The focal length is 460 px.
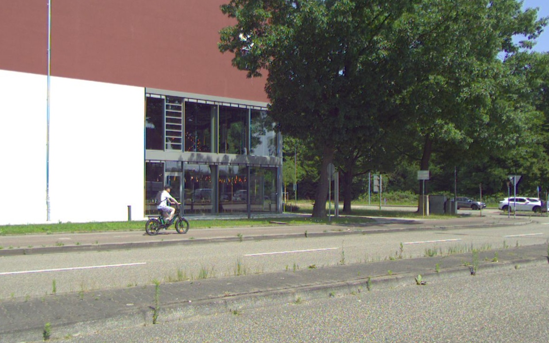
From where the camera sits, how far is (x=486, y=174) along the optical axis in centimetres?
7494

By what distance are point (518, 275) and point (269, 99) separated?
2081 centimetres

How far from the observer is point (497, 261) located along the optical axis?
897 cm

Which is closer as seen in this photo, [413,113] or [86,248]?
[86,248]

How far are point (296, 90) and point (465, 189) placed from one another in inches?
2480

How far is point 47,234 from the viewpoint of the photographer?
13.4 m

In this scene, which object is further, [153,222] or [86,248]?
[153,222]

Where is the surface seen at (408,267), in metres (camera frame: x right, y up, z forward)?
(2.09, -1.47, 7.70)

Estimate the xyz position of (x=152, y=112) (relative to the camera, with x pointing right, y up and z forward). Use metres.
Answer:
(-9.12, 4.26, 33.89)

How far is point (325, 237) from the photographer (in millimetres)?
15739

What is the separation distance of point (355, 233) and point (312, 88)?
744cm

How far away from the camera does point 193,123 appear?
109 ft

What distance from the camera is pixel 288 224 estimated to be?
64.7 feet

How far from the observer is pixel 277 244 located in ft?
44.0

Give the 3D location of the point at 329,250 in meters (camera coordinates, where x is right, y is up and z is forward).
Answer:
(1.30, -1.86, 11.62)

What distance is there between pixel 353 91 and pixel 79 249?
15876 mm

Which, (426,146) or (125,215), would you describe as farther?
(426,146)

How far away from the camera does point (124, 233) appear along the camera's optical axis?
47.8 feet

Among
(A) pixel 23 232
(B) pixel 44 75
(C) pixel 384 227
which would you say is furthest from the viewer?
(B) pixel 44 75

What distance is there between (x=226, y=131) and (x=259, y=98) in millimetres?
4365

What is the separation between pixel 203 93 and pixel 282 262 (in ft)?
67.4

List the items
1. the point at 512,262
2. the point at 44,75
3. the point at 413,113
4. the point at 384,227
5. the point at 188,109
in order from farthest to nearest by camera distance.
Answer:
the point at 188,109, the point at 413,113, the point at 44,75, the point at 384,227, the point at 512,262

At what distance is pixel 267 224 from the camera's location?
19384mm
